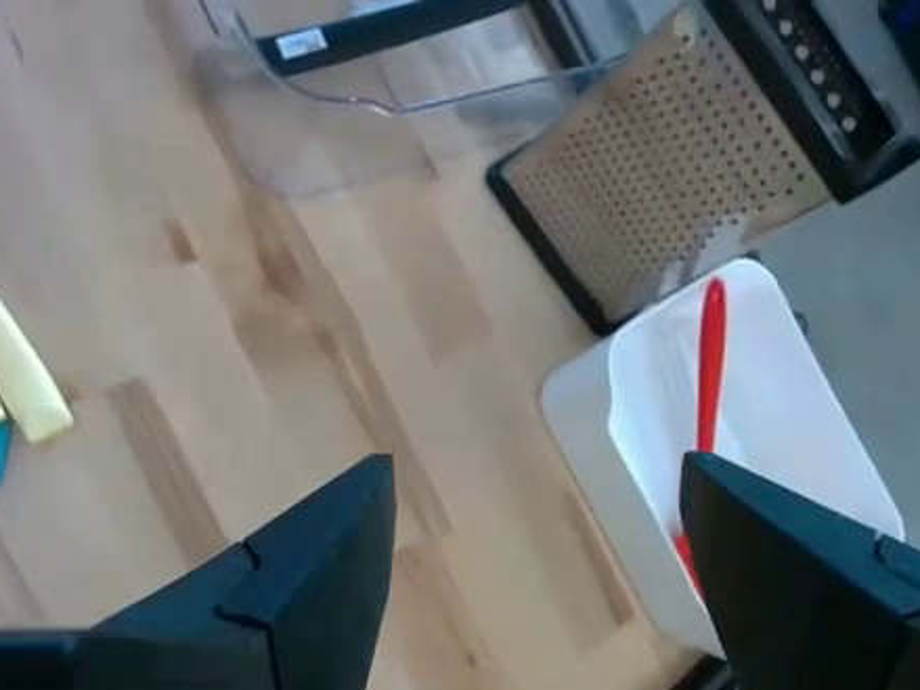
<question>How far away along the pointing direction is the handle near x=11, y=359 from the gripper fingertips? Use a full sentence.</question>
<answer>In the gripper's forward direction, the gap from the tips to the handle near x=11, y=359 measures 0.167 meters.</answer>
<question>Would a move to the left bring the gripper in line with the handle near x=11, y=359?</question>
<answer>Yes.</answer>
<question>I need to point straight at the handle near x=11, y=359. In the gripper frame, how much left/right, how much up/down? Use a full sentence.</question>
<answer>To center the handle near x=11, y=359 on the tool axis, the gripper moves 0.209 meters left and 0.037 meters down.</answer>
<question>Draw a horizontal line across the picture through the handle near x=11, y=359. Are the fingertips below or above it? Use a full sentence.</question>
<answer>The fingertips appear below the handle near x=11, y=359 in the picture.</answer>
